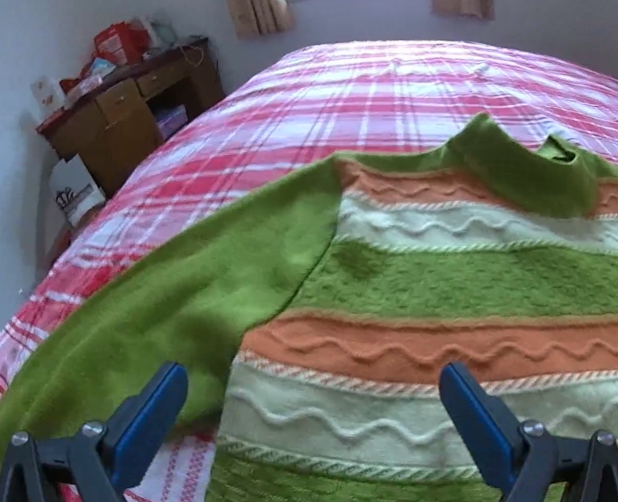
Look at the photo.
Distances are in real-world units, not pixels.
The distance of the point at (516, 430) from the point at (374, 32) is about 2.10 meters.
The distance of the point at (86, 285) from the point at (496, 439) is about 0.29 meters.
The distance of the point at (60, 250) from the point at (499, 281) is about 1.83 meters.
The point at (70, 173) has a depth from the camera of 1.24 meters.
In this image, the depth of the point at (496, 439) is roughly 0.06 meters.
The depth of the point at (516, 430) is 0.06 meters.
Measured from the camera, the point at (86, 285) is 0.21 meters away.
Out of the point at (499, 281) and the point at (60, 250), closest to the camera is the point at (499, 281).
